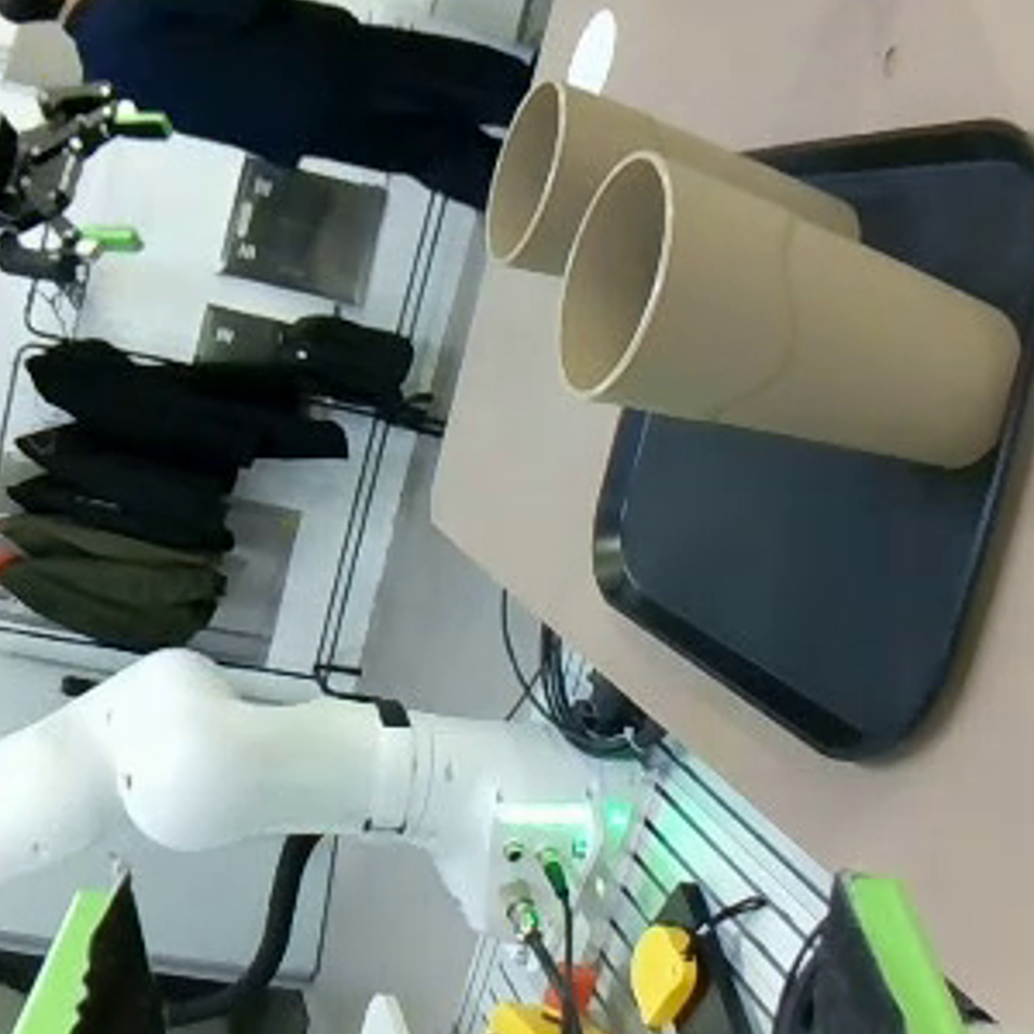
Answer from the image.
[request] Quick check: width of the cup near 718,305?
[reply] 2.9 in.
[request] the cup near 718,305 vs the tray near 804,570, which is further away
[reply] The tray.
